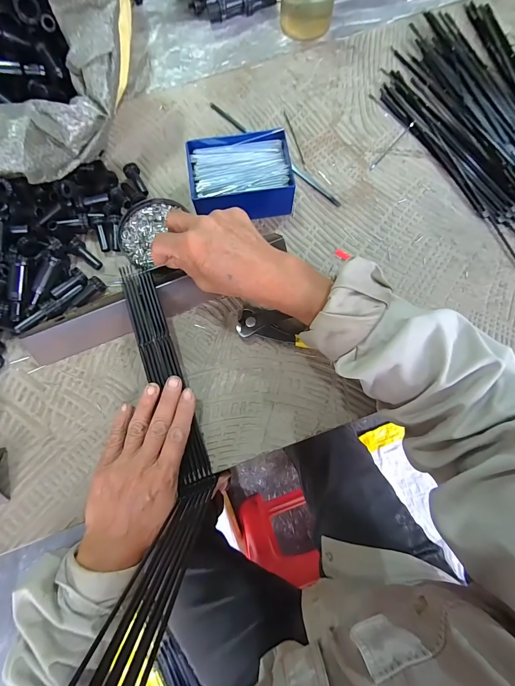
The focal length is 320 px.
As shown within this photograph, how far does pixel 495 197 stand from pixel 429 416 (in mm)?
292

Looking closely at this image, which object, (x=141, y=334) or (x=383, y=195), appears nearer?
(x=141, y=334)

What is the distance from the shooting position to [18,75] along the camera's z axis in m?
0.339

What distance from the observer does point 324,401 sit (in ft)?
1.040

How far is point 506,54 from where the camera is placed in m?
0.423

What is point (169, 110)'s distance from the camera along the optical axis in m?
0.411

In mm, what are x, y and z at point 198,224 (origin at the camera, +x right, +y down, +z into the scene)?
(-48, -97, 259)

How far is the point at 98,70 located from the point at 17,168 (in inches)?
4.80

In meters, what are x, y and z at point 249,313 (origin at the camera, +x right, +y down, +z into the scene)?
(-0.008, -0.031, 0.332)

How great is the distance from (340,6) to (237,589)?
86.7 centimetres

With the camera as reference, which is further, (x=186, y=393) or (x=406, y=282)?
(x=406, y=282)

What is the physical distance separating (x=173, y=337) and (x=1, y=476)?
0.694 feet

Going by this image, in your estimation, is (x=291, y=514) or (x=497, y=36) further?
(x=291, y=514)

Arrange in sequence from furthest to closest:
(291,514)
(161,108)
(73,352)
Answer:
1. (291,514)
2. (161,108)
3. (73,352)

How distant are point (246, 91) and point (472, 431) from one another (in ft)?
1.534

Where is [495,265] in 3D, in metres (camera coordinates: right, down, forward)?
(0.264, -0.086, 0.350)

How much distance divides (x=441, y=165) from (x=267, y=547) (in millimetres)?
788

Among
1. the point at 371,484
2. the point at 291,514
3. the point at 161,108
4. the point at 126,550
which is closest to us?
the point at 126,550

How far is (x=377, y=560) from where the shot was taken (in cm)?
43.7

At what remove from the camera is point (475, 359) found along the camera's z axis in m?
0.235

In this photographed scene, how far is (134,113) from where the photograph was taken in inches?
16.14

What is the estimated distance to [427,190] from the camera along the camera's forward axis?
0.375 m

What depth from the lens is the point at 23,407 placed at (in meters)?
0.322
